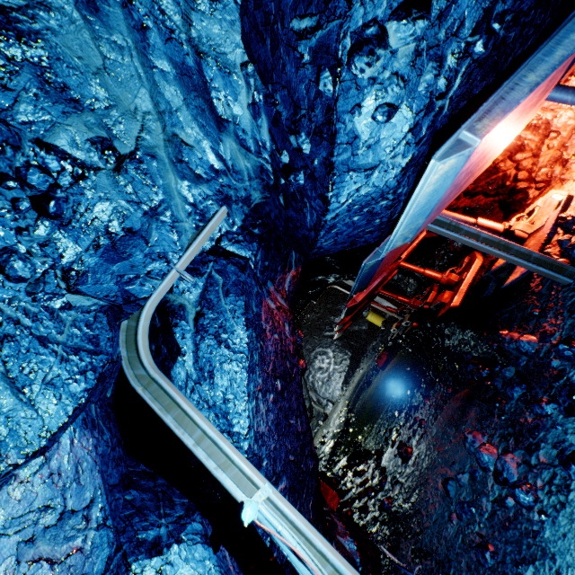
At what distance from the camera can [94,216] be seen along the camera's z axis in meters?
1.96

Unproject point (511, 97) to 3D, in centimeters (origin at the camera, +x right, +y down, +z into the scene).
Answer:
(164, -139, 210)

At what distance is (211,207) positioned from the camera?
2701 millimetres

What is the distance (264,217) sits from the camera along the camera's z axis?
3461 mm

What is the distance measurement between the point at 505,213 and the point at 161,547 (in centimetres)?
933

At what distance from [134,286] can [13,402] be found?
3.44 ft

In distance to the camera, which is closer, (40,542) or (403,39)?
(403,39)

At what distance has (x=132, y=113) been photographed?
196 centimetres

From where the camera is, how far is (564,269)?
3480mm

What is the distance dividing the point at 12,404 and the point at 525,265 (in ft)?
16.3

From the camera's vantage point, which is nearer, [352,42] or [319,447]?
[352,42]

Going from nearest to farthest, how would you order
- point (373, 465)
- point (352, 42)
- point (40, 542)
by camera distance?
point (352, 42) < point (40, 542) < point (373, 465)

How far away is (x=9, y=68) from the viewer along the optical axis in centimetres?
140

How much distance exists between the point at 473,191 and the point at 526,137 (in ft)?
6.58

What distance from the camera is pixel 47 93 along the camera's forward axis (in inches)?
61.7

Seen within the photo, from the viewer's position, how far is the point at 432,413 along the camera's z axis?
202 inches

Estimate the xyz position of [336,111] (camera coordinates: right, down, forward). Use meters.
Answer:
(0.29, -1.05, 1.72)

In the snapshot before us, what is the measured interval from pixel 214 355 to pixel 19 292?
4.64 feet

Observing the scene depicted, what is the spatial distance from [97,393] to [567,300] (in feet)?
15.9

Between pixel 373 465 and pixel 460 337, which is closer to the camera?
pixel 460 337

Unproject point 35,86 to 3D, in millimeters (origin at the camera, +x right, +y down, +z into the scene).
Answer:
(-1328, -1058, 1515)

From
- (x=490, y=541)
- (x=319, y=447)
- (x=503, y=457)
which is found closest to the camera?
(x=490, y=541)

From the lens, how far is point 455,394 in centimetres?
477
